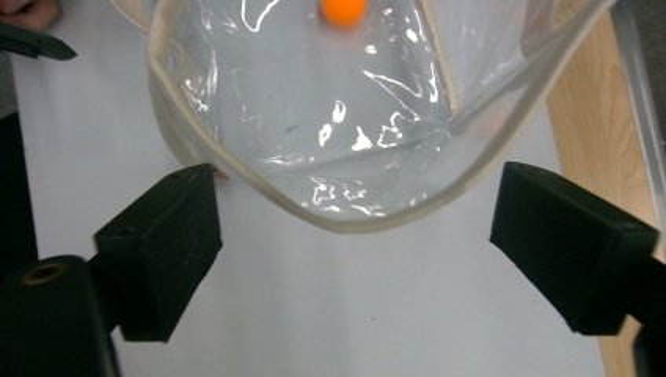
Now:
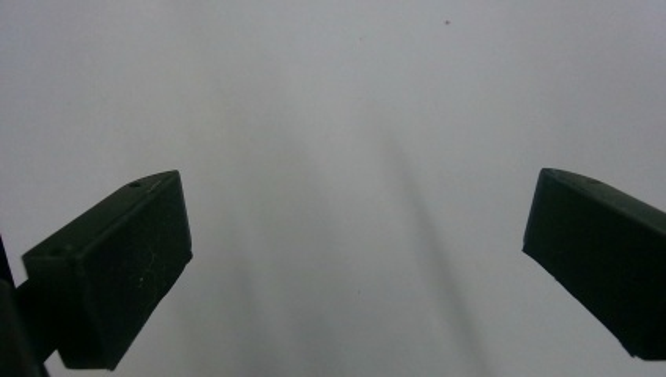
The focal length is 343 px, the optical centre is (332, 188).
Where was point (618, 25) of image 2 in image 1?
[460, 346]
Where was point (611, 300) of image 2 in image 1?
on the gripper
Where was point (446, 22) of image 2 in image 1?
[373, 317]
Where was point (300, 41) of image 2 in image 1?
[285, 304]
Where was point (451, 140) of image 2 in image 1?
out of view
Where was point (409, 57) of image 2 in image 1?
[346, 332]
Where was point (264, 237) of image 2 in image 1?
out of view
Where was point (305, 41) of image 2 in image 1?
[288, 305]
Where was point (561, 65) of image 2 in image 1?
[426, 360]
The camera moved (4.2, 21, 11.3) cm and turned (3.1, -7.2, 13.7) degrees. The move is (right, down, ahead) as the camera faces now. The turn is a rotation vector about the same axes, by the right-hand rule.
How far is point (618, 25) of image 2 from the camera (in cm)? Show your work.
Same point in image 1: (460, 346)
Lens distortion: small
Corrected for the turn = (460, 346) rotated by (-3.1, 7.2, -13.7) degrees = (556, 336)
Shift in y = 336 − 25 = 311 px
Pixels from centre = 336 − 188 = 148 px
Depth = (focal length × move down − pixels from centre × move ahead) ÷ shift = (343 × 21 − 148 × 11.3) ÷ 311 = (7203 − 1672.4) ÷ 311 = 5530.6 ÷ 311 = 17.8 cm
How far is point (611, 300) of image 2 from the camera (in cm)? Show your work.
Same point in image 1: it moves with the camera, so can't triangulate
Depth ≈ 6.8 cm
